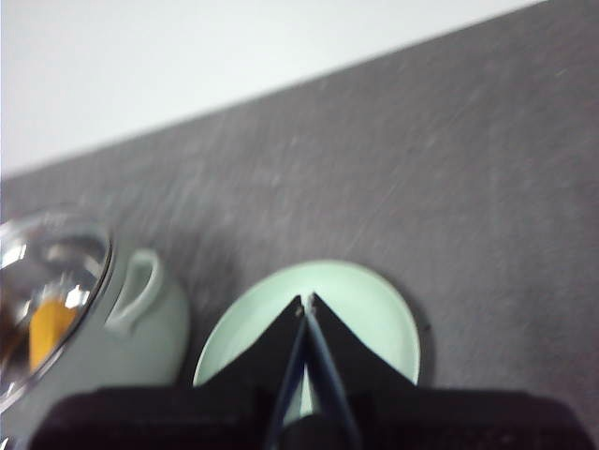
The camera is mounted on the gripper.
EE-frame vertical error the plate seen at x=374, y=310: down: 14 cm
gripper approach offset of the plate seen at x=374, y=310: 21 cm
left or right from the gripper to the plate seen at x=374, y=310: right
